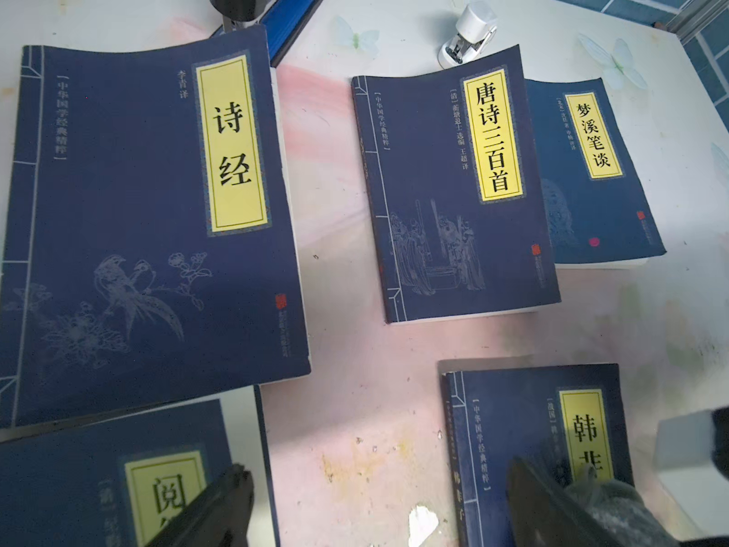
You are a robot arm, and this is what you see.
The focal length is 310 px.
Input: How much does the wrist need to advance for the fingertips to be even with the cover at [444, 126]?
Output: Something like 196 mm.
Input: State the lateral offset of the cover at [444, 126] with respect to the gripper tips.
Output: Roughly 50 mm to the right for the cover at [444, 126].
Input: How far is the cover at [444, 126] from the tool's pointing line, up or down, in the wrist camera image?
Output: Moving 88 mm up aligns it.
